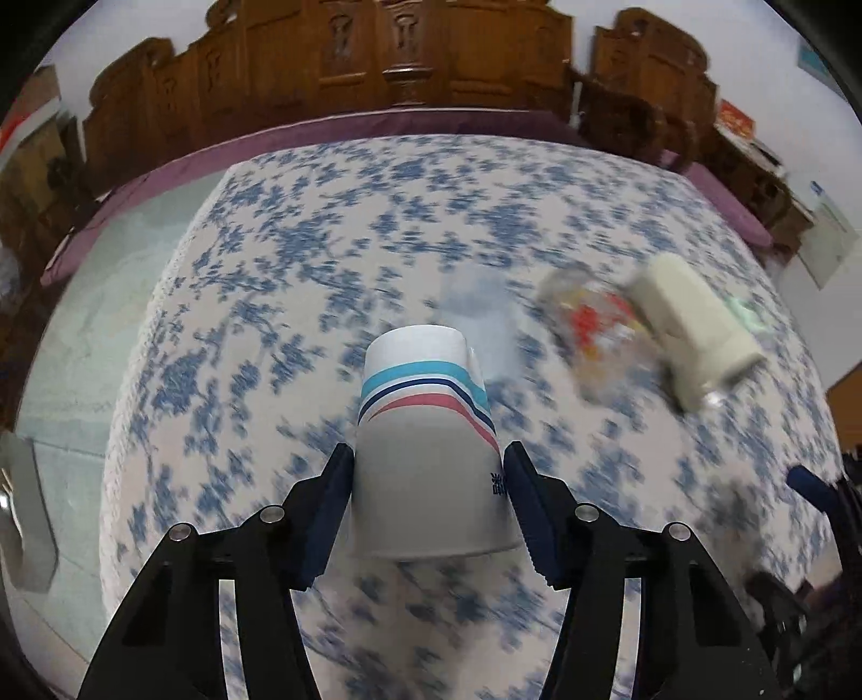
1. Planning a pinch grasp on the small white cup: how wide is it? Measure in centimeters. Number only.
5.2
